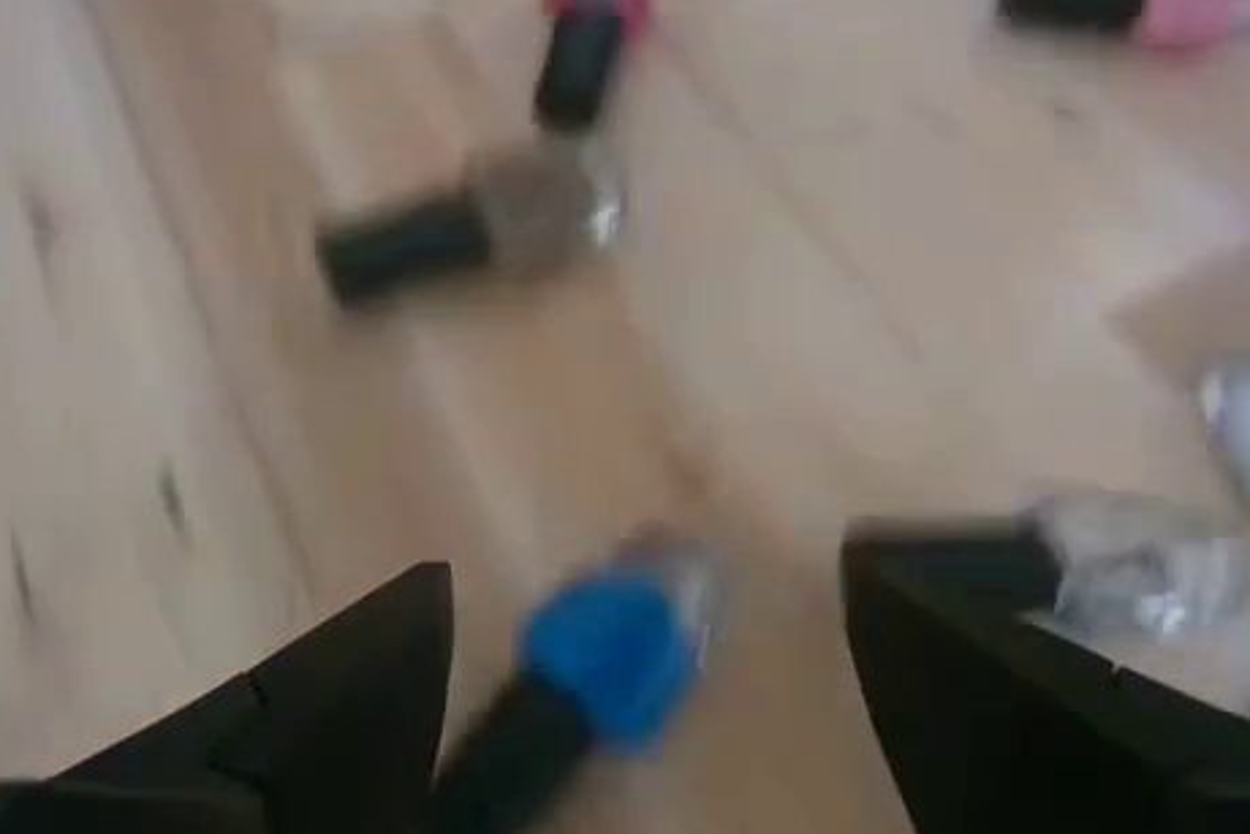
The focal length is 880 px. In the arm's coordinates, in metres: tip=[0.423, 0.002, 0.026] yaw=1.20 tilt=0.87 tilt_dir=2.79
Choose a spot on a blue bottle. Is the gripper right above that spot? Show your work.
Blue bottle: pixel (596, 661)
Where the gripper would land: (652, 646)
Gap right in the picture ≈ -0.008 m
Gap up in the picture ≈ -0.002 m
Picture right, in the arm's axes = (cos(yaw), sin(yaw)) = (cos(1.20), sin(1.20)) = (0.362, 0.932)
Picture up, in the arm's axes = (-sin(yaw), cos(yaw)) = (-0.932, 0.362)
Move = gap right * picture right + gap up * picture up = -0.008 * (0.362, 0.932) + (-0.002) * (-0.932, 0.362) = (-0.001, -0.008) m
Goal = tip + move = (0.423, 0.002) + (-0.001, -0.008) = (0.422, -0.006) m
Length of the move = sqrt((-0.001)^2 + (-0.008)^2) = 0.008 m
Lined up (within 0.02 m)? 0.008 < 0.02, so yes
